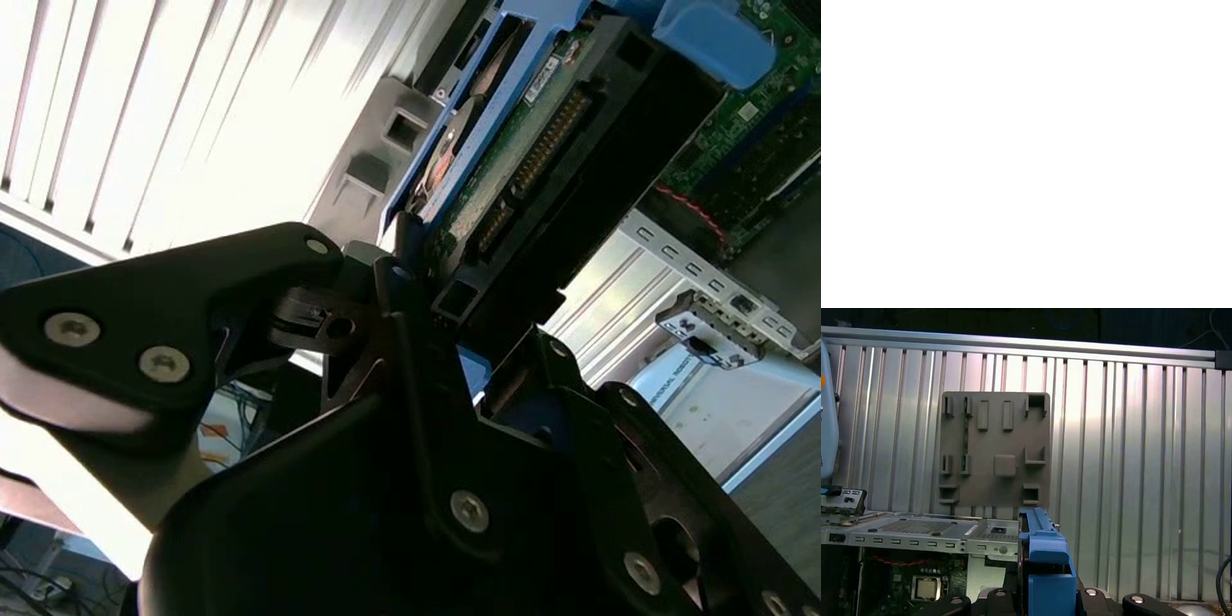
1. Of the two, the open computer case at column 918, row 529 and the spot at pixel column 920, row 350, which is closest to the camera? Tell me briefly.
The open computer case at column 918, row 529 is the nearer one.
2. Of the two, the disk at column 1046, row 554 and the spot at pixel column 1187, row 469, which is closest to the camera? Tell me briefly.
The disk at column 1046, row 554 is the nearer one.
3. Of the two, the spot at pixel column 962, row 600 and the spot at pixel column 1140, row 354, which is closest to the camera? Tell me briefly.
The spot at pixel column 962, row 600 is the nearer one.
4. What distance is the spot at pixel column 1196, row 534 from the camera at? Tell me briefly.
Somewhere near 48.4 centimeters.
5. camera to the spot at pixel column 1131, row 544 distance pls
Tell me briefly.
Depth: 48.1 centimeters.
6. Less than 29 centimeters between the lens and the spot at pixel column 1159, row 537?
No
7. Say how far the disk at column 1046, row 554 is from the spot at pixel column 962, row 600. Tell me briefly.
My estimate is 3.8 centimeters.
8. Any idea how far the open computer case at column 918, row 529 is from the spot at pixel column 1140, row 354? Tell me briefly.
Roughly 50.9 centimeters in a straight line.
